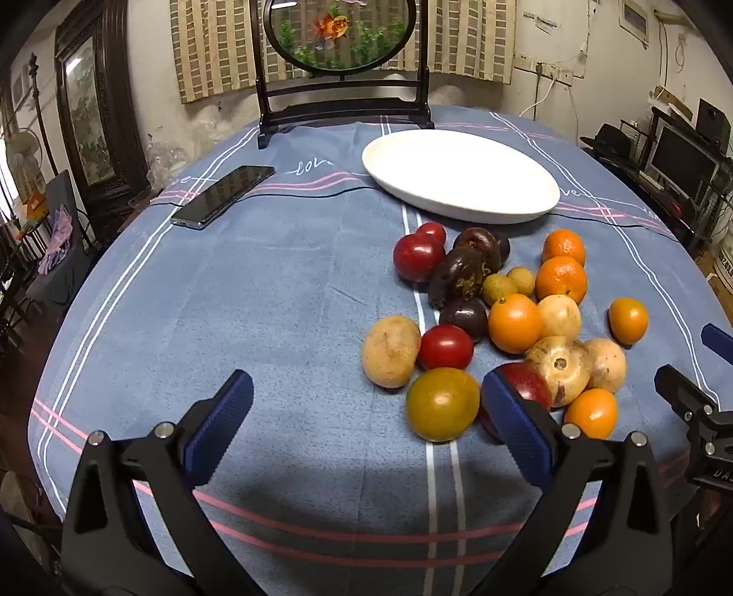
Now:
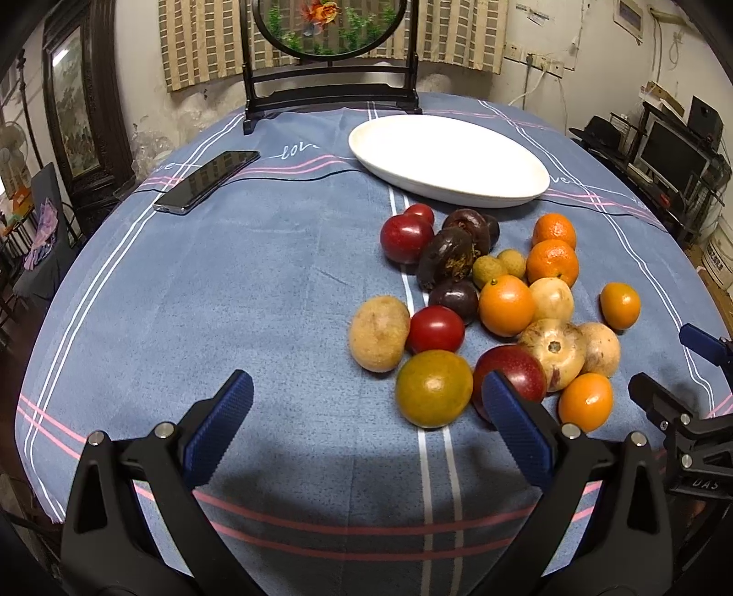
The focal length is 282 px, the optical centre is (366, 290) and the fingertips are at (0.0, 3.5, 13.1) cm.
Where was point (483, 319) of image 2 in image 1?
[492, 337]
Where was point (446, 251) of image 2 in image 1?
[456, 270]
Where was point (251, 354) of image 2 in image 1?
[268, 368]
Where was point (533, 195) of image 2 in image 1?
[544, 211]
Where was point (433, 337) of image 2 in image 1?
[442, 354]
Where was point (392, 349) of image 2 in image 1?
[403, 366]
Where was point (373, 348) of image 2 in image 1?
[384, 365]
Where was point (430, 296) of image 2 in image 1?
[441, 314]
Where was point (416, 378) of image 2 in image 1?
[425, 393]
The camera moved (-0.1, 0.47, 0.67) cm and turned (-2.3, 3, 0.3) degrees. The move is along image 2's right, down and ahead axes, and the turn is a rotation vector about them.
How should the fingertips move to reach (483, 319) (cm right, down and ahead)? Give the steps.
Match in image 1: (492, 337)
Lens distortion: small
Corrected for the turn = (492, 337) rotated by (2.3, -3, -0.3) degrees = (474, 324)
Parallax in x = 474 - 483 = -9 px, too small to triangulate
Depth by eye ~ 16.2 cm
Right of the camera ~ 7.2 cm
Down from the camera ~ 1.8 cm
Offset = (right, down, depth) - fingertips = (7.2, 1.8, 16.2) - (0.0, 3.5, 13.1) = (7.2, -1.7, 3.1) cm
Is that point where the fingertips would close? no
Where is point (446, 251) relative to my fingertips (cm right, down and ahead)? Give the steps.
Match in image 1: (456, 270)
Lens distortion: small
Corrected for the turn = (456, 270) rotated by (2.3, -3, -0.3) degrees = (440, 259)
Parallax in y = 259 - 251 = 8 px, too small to triangulate
Depth by eye ~ 17.1 cm
Right of the camera ~ 5.0 cm
Down from the camera ~ -2.5 cm
Offset = (right, down, depth) - fingertips = (5.0, -2.5, 17.1) - (0.0, 3.5, 13.1) = (5.0, -6.0, 4.0) cm
Is that point where the fingertips would close? no
